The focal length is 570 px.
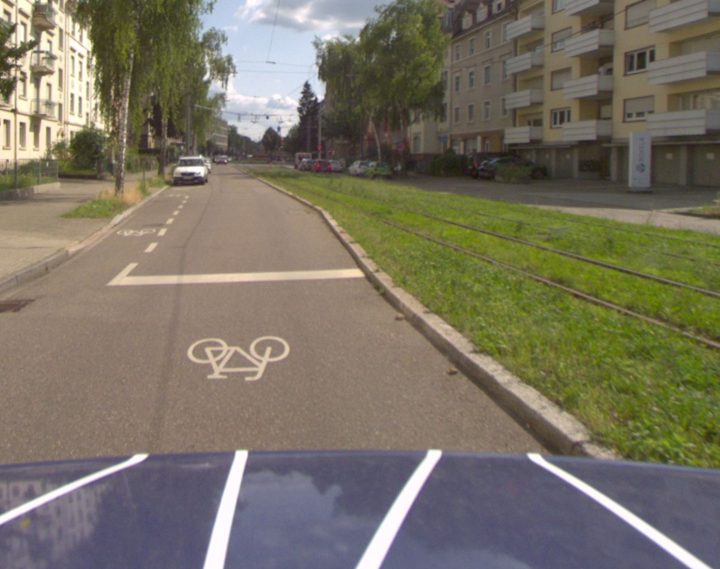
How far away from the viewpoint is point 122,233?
12.0m

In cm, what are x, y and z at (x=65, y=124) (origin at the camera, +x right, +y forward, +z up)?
(-2335, 4032, 1225)

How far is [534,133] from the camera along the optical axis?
4524 cm

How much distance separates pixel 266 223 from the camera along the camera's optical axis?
44.1 ft

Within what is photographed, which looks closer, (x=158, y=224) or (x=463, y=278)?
(x=463, y=278)

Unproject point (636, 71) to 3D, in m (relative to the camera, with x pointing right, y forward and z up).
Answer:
(15.98, 36.03, 12.78)

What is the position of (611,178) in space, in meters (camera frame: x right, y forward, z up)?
(16.10, 41.45, 7.39)

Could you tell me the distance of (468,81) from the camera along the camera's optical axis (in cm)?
5679

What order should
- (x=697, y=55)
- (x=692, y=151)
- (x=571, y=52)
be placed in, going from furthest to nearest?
(x=571, y=52) > (x=692, y=151) > (x=697, y=55)

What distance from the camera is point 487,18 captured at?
2130 inches

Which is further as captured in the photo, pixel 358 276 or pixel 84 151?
pixel 84 151

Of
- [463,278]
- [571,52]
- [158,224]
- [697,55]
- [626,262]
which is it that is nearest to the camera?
[463,278]

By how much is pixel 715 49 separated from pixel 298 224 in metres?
28.6

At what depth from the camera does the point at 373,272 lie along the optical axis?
764cm

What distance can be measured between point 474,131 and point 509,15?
37.3ft

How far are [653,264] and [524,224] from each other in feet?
17.3

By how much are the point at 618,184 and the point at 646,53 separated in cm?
921

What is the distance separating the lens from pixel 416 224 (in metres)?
13.5

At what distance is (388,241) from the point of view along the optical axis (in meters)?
10.4

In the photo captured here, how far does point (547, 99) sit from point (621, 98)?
311 inches

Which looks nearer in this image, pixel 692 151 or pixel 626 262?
pixel 626 262

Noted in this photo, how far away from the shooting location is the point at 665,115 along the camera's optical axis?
32834mm

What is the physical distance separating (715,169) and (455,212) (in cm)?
2188
